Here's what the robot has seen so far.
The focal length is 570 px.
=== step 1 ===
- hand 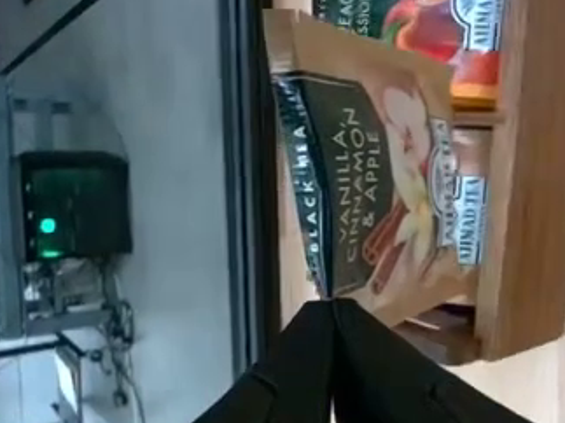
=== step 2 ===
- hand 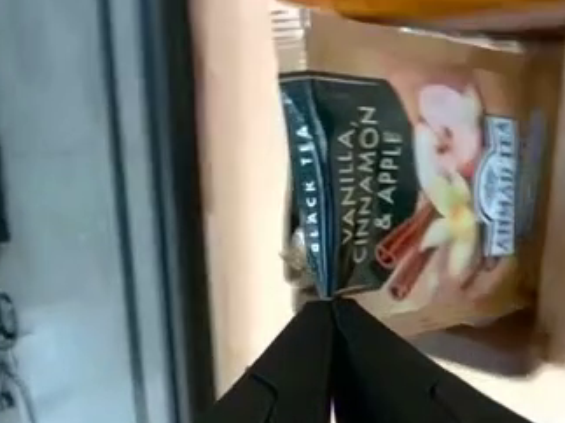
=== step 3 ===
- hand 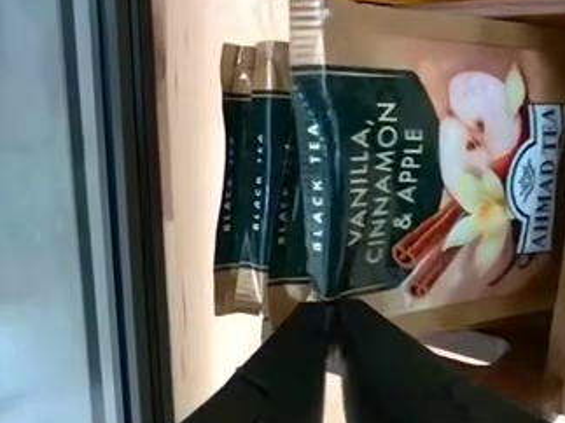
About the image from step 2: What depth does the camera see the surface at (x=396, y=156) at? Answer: Approximately 0.12 metres.
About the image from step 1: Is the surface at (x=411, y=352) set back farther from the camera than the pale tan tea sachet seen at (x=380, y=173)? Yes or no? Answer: No.
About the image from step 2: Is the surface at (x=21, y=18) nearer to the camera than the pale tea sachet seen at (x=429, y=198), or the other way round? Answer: The pale tea sachet seen at (x=429, y=198).
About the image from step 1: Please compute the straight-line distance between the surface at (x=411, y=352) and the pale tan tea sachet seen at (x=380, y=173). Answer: Approximately 0.05 metres.
